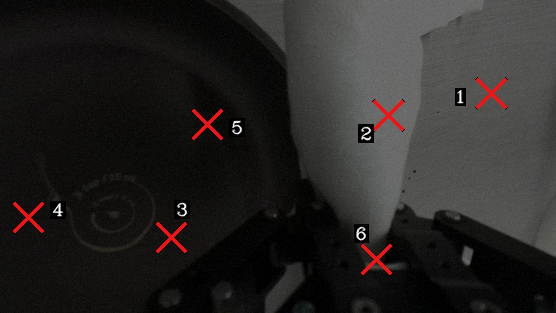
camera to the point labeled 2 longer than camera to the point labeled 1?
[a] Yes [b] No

b

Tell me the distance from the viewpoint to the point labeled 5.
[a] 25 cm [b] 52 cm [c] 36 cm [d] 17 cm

a

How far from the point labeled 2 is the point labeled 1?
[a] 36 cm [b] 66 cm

a

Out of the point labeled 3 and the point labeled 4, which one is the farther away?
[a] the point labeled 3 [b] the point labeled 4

a

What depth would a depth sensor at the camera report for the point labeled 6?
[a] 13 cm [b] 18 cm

a

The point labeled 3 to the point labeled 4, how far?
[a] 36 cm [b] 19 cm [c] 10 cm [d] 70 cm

c

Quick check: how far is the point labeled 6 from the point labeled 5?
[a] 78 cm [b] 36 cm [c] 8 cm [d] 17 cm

d

